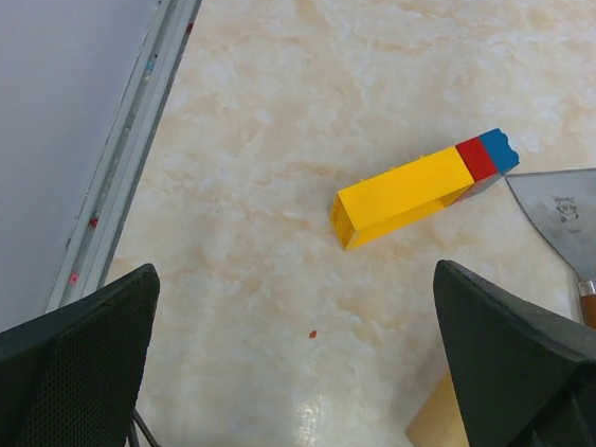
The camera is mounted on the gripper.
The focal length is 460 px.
The point at <248, 401> appears at a camera distance of 344 mm.
Looking through the camera, the point at <143, 387> is about 344 mm away.
The nearer to the camera, of the point at <253, 352> and the point at <483, 25>, is the point at <253, 352>.
The point at <160, 268> lies at roughly 368 mm from the camera.
